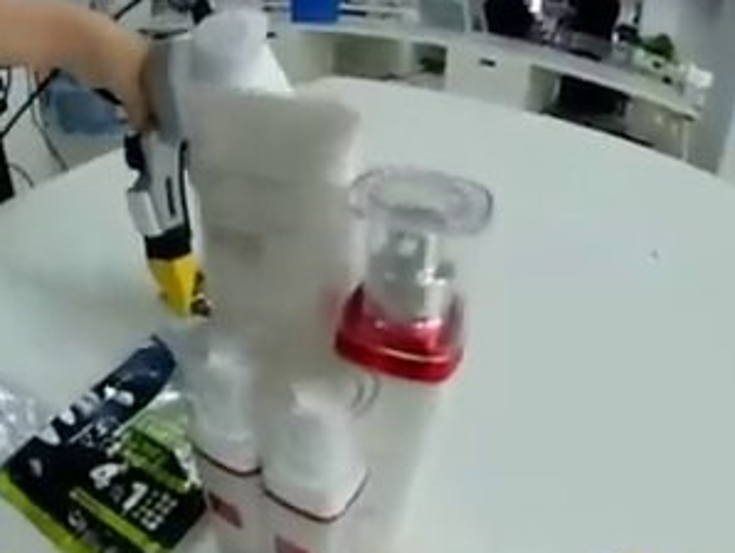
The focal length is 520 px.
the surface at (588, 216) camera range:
57.5cm
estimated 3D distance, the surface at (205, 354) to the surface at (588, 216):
53.8cm
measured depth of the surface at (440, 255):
13.2cm
